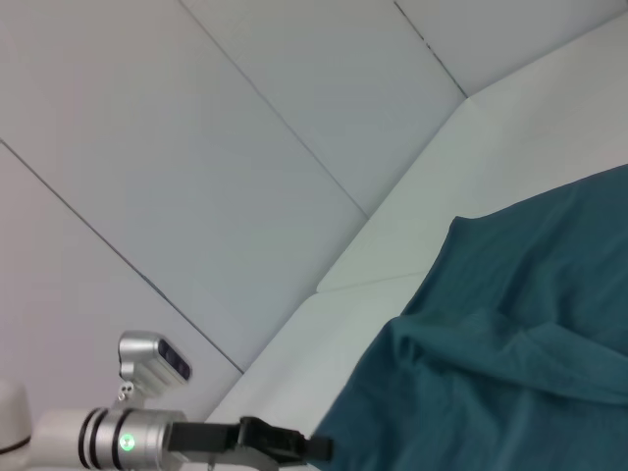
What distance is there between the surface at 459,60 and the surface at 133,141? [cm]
67.4 cm

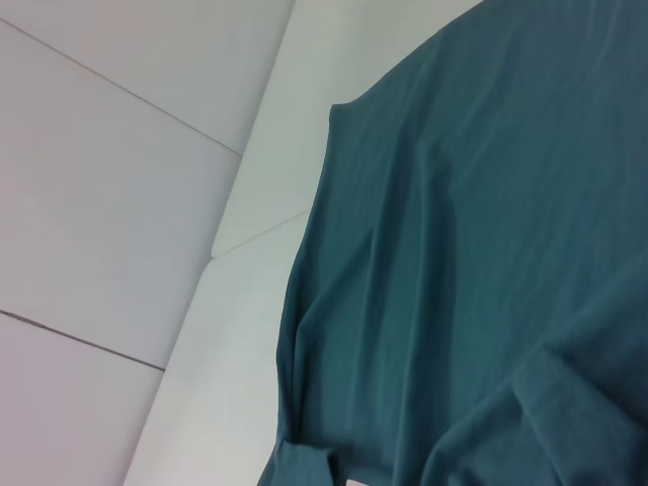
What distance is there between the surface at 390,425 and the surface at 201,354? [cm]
46.5 cm

